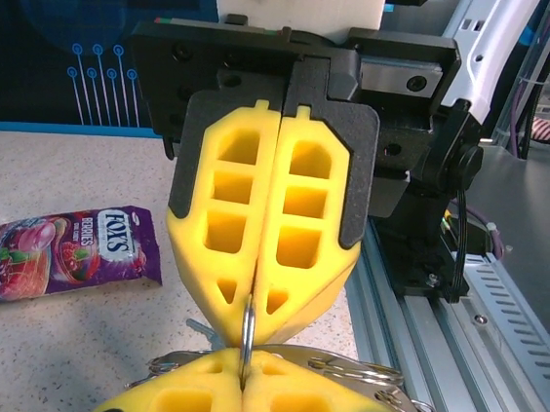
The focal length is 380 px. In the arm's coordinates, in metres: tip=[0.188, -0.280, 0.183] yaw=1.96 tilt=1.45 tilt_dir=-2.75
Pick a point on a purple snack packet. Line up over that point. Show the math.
Purple snack packet: at (72, 253)
Going straight down, the gripper lands at: (243, 372)
Gap right in the picture ≈ -0.158 m
Gap up in the picture ≈ 0.218 m
Picture right, in the arm's axes = (cos(yaw), sin(yaw)) = (cos(1.96), sin(1.96)) = (-0.379, 0.925)
Picture up, in the arm's axes = (-sin(yaw), cos(yaw)) = (-0.925, -0.379)
Move = gap right × picture right + gap up × picture up = -0.158 × (-0.379, 0.925) + 0.218 × (-0.925, -0.379) = (-0.142, -0.229) m
Goal = tip + move = (0.188, -0.280) + (-0.142, -0.229) = (0.046, -0.509) m
Length of the move = √((-0.142)² + (-0.229)²) = 0.269 m
Lined up before moving (within 0.02 m)? 0.269 ≥ 0.02, so no
